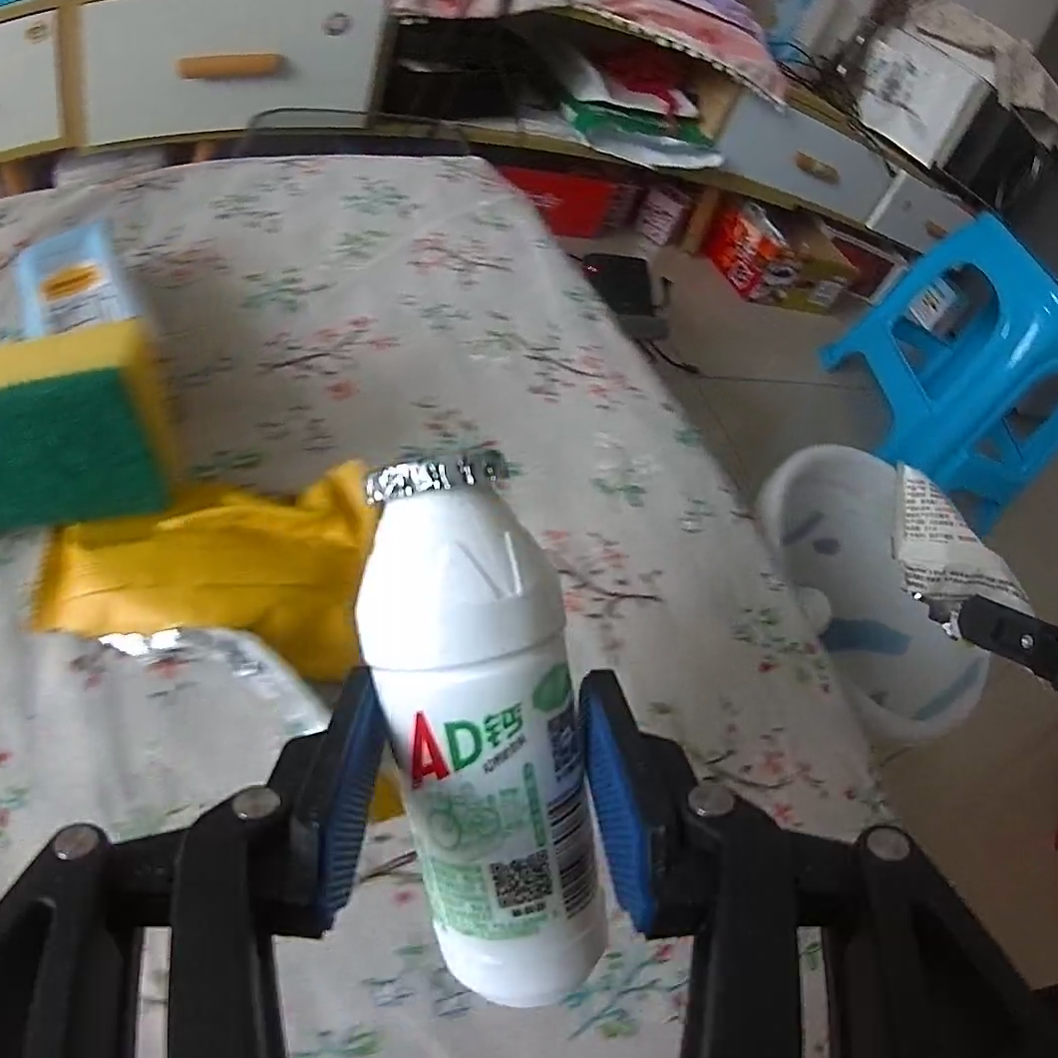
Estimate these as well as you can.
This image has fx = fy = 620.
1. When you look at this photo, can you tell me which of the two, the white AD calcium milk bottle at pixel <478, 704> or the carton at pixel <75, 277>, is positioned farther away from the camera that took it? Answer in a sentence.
That would be the carton.
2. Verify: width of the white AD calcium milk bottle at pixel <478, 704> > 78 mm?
no
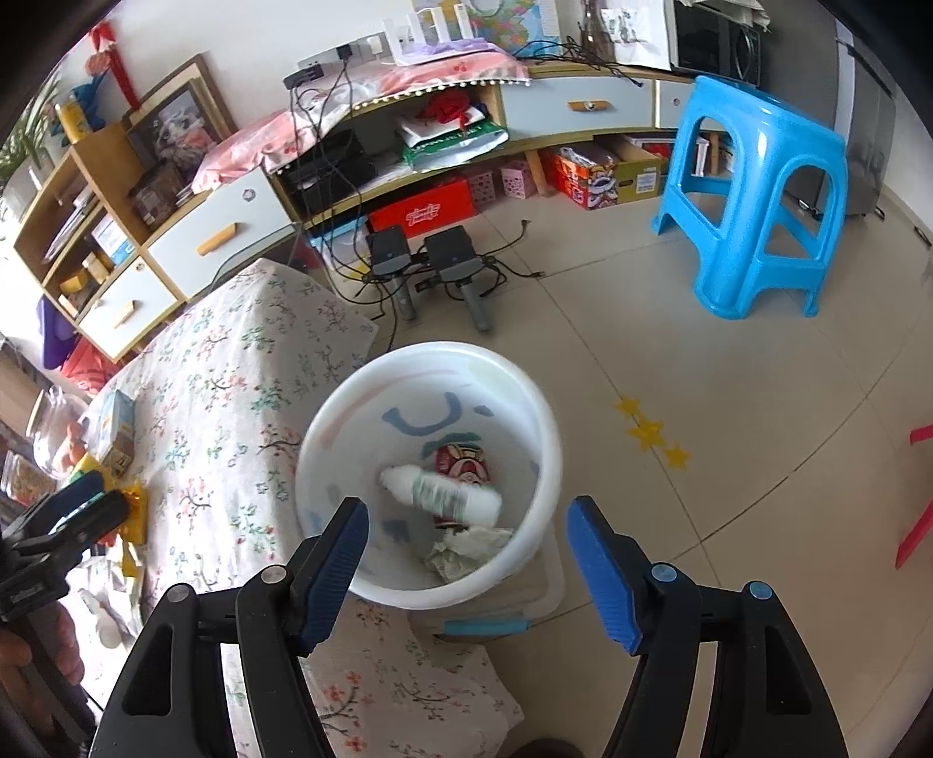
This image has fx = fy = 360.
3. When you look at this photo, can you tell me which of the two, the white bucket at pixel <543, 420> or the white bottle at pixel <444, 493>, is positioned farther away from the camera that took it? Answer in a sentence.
That would be the white bottle.
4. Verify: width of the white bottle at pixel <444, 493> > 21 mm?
yes
